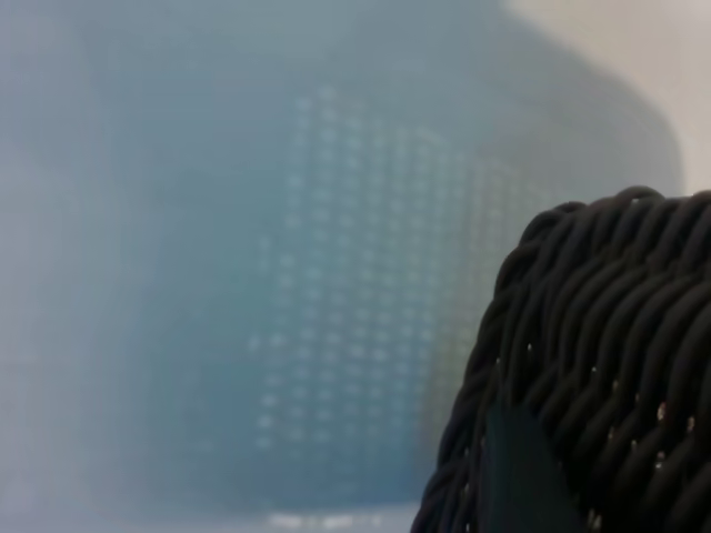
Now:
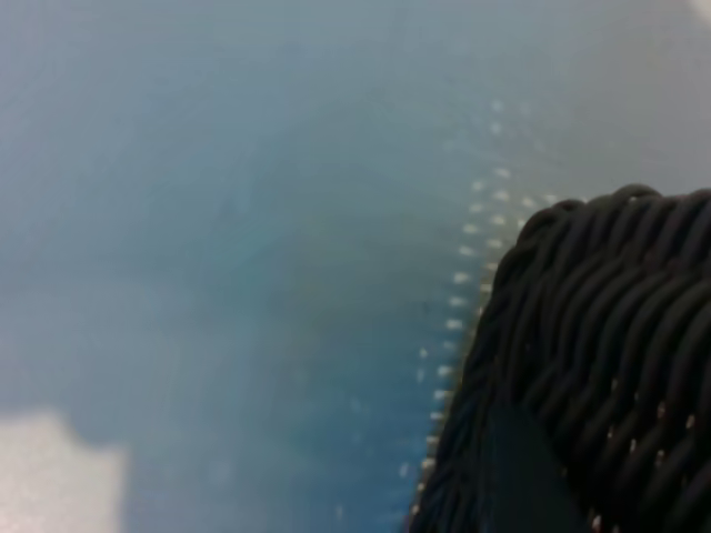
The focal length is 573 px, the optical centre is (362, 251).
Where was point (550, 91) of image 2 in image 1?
out of view
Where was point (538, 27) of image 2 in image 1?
out of view
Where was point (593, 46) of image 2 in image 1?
out of view
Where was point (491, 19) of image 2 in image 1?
out of view
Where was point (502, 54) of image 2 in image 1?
out of view
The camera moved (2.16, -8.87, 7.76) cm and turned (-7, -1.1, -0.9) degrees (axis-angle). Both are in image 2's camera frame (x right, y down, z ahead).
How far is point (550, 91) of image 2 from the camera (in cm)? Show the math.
In image 1: out of view, so can't triangulate
Depth by eye ~ 11.7 cm
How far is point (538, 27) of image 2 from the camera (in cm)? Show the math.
In image 1: out of view, so can't triangulate
Depth by eye ~ 11.3 cm
